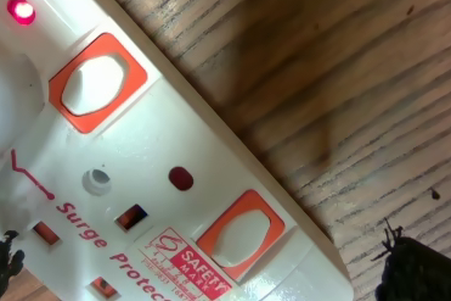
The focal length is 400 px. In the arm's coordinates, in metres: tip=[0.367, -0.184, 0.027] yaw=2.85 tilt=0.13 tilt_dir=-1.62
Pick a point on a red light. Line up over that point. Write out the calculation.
Red light: at (22, 11)
Going straight down, the gripper lands at: (198, 236)
Gap right in the picture: about -0.041 m
Gap up in the picture: about 0.057 m
Picture right, in the arm's axes = (cos(yaw), sin(yaw)) = (cos(2.85), sin(2.85)) = (-0.958, 0.287)
Picture up, in the arm's axes = (-sin(yaw), cos(yaw)) = (-0.287, -0.958)
Move = gap right * picture right + gap up * picture up = -0.041 * (-0.958, 0.287) + 0.057 * (-0.287, -0.958) = (0.023, -0.066) m
Goal = tip + move = (0.367, -0.184) + (0.023, -0.066) = (0.390, -0.250) m
Distance to move = sqrt(0.023^2 + (-0.066)^2) = 0.070 m
Already lined up (within 0.02 m)? 0.070 >= 0.02, so no
